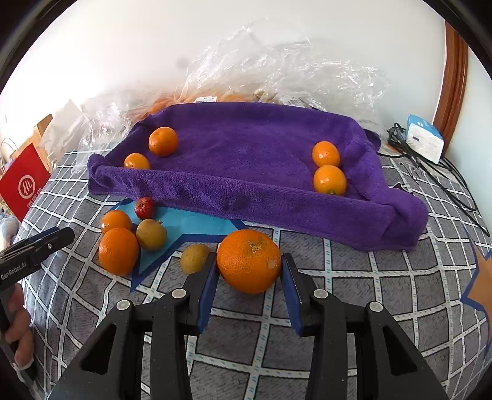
Which is farther out, the purple towel or the red fruit? Tell me briefly.
=> The purple towel, by depth.
gripper aperture needed for the big orange @ (248,257) in cm? Round it. Tell me briefly.
=> Roughly 4 centimetres.
